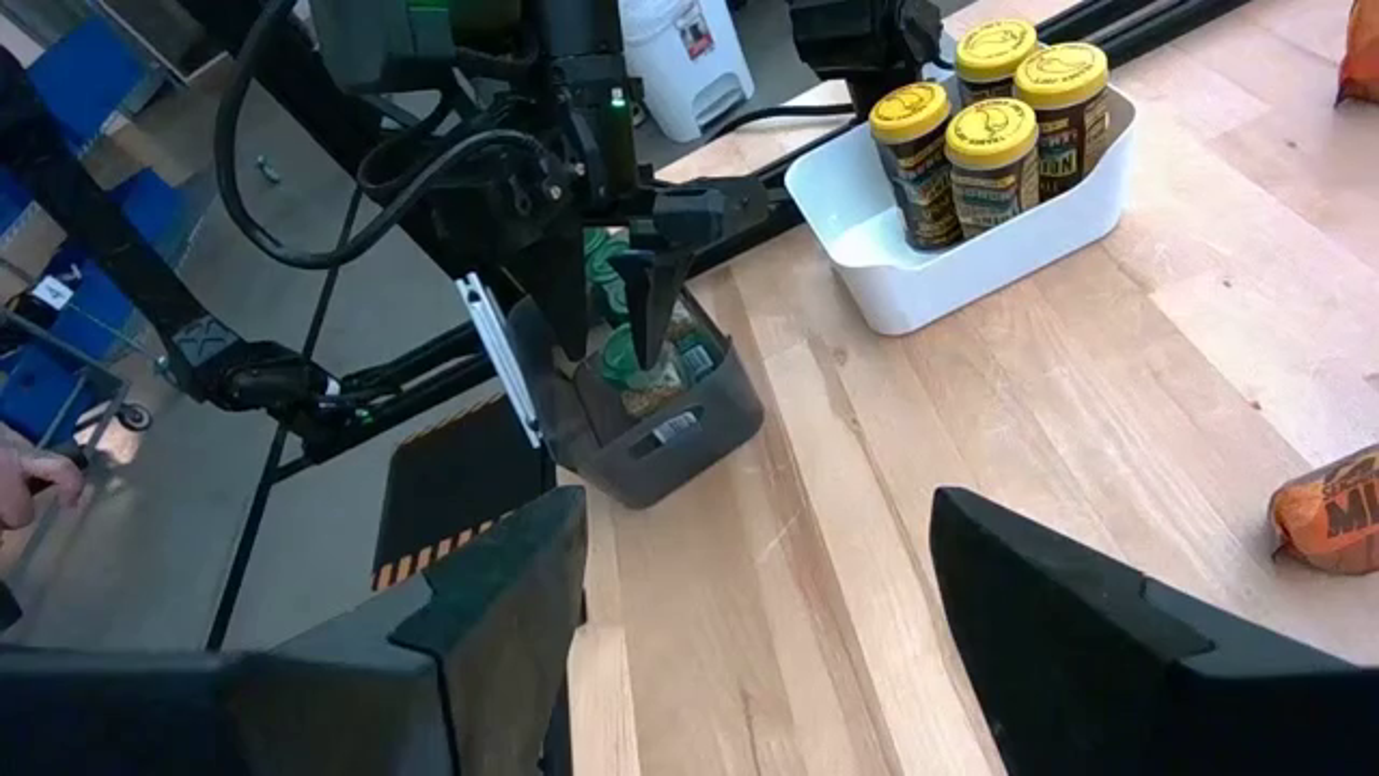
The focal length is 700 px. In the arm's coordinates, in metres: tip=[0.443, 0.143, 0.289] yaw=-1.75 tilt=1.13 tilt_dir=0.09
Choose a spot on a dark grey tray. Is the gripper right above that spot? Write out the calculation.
Dark grey tray: pixel (656, 432)
Where the gripper would land: below the image
Gap right in the image ≈ -0.156 m
Gap up in the image ≈ 0.204 m
Image right, in the arm's axes = (cos(yaw), sin(yaw)) = (cos(-1.75), sin(-1.75)) = (-0.178, -0.984)
Image up, in the arm's axes = (-sin(yaw), cos(yaw)) = (0.984, -0.178)
Move = gap right × image right + gap up × image up = -0.156 × (-0.178, -0.984) + 0.204 × (0.984, -0.178) = (0.229, 0.117) m
Target = tip + move = (0.443, 0.143) + (0.229, 0.117) = (0.672, 0.260) m
Distance to move = √(0.229² + 0.117²) = 0.257 m
Lined up (within 0.02 m)? 0.257 ≥ 0.02, so no
